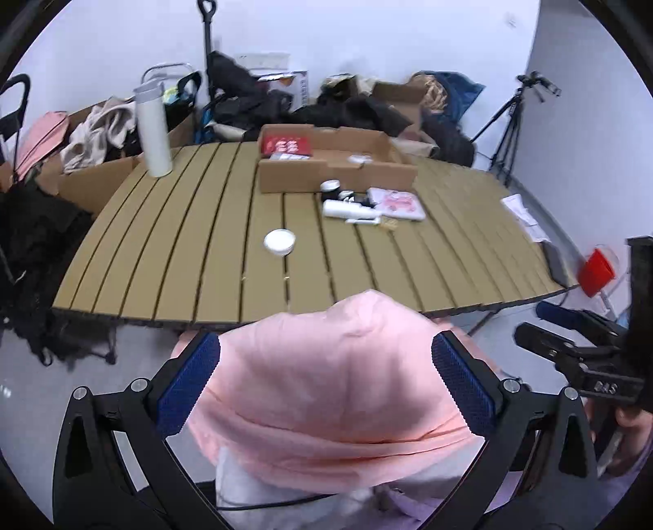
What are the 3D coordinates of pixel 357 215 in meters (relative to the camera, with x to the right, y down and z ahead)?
(0.055, -0.072, 0.410)

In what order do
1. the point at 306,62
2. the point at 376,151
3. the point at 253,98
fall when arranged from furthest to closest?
the point at 306,62
the point at 253,98
the point at 376,151

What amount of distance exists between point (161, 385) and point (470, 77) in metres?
1.536

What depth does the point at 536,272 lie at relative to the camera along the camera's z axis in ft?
1.357

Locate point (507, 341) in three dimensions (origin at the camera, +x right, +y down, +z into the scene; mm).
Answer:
(799, 359, 840)

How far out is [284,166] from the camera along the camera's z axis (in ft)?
1.340

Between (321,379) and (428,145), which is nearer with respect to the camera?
(321,379)

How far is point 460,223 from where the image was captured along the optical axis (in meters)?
0.479

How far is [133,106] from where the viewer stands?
469mm

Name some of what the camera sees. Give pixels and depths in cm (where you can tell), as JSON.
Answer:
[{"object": "table", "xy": [196, 252], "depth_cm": 33.4}, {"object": "open cardboard box", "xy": [334, 163]}, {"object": "white bottle", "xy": [153, 130], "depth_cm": 38.1}, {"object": "pink cloth bag", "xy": [338, 383], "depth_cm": 17.7}, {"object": "white tube", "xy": [349, 210], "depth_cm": 40.6}, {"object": "pink-and-white box", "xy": [398, 202], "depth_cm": 45.7}]

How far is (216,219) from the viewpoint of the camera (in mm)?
387

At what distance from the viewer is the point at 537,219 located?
1.680 metres

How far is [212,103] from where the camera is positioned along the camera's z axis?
2.147 feet

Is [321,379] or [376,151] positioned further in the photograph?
[376,151]

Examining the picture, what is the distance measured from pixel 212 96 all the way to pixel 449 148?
0.860m

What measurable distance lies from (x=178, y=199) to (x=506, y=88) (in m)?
1.682

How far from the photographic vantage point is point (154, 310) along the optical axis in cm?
26.4

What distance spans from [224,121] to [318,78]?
53.9 centimetres
